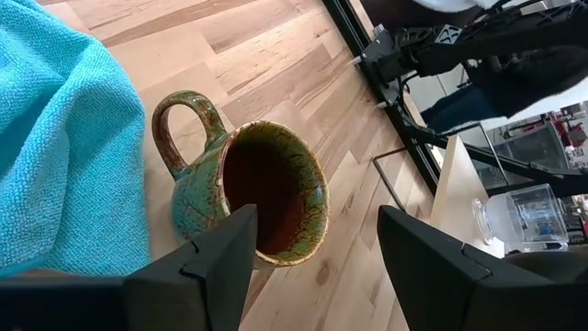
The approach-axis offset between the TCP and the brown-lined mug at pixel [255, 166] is 15 cm.
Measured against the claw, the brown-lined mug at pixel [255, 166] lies left.
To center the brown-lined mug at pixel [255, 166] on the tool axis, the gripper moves 5 cm left and 3 cm down.
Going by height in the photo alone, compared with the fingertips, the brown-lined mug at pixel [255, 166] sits higher.
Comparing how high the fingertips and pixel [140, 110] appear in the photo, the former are lower.
